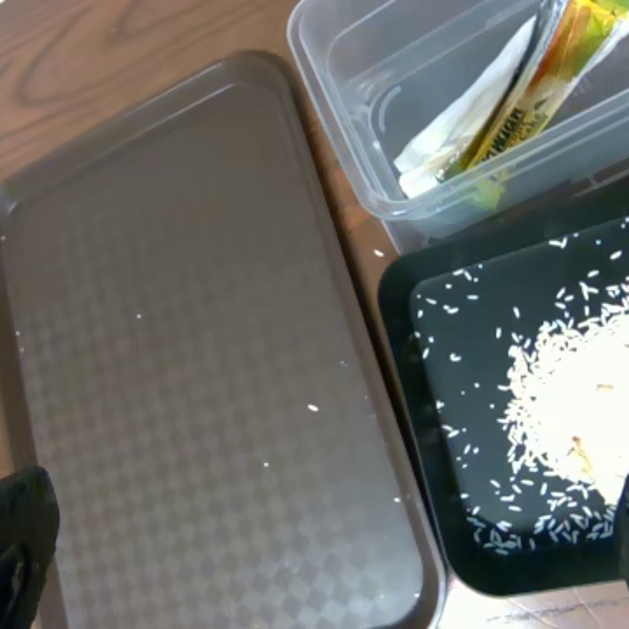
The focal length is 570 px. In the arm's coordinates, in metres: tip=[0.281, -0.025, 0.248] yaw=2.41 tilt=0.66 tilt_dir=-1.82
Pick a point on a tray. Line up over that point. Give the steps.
Tray: at (200, 407)
Where the gripper would land: (477, 432)
Error right in the picture ≈ -0.186 m
Error up in the picture ≈ 0.012 m
Picture right, in the arm's axes = (cos(yaw), sin(yaw)) = (cos(2.41), sin(2.41)) = (-0.744, 0.668)
Picture up, in the arm's axes = (-sin(yaw), cos(yaw)) = (-0.668, -0.744)
Move = error right × picture right + error up × picture up = -0.186 × (-0.744, 0.668) + 0.012 × (-0.668, -0.744) = (0.130, -0.133) m
Target = tip + move = (0.281, -0.025) + (0.130, -0.133) = (0.411, -0.158) m
Length of the move = √(0.130² + (-0.133)²) = 0.186 m
Lined up before the move (within 0.02 m)? 0.186 ≥ 0.02, so no
